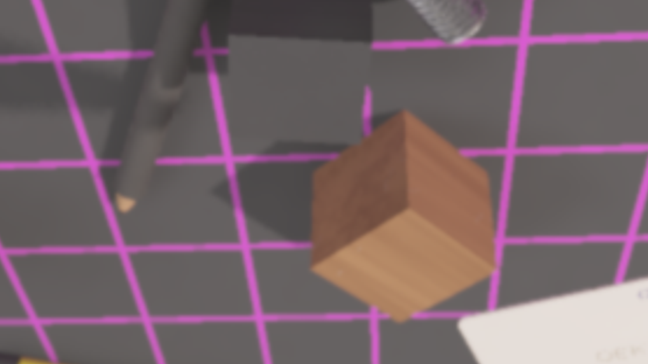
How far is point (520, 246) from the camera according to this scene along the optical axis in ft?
0.803

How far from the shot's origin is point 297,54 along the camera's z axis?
170 mm

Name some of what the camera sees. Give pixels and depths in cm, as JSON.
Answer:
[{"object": "block", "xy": [402, 220], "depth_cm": 19.6}]

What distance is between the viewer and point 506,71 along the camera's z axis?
0.668 ft

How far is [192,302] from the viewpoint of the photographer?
0.869 feet

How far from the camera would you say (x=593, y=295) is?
25.7 centimetres

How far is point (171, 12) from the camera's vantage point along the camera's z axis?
187mm

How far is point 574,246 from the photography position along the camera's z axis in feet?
0.801
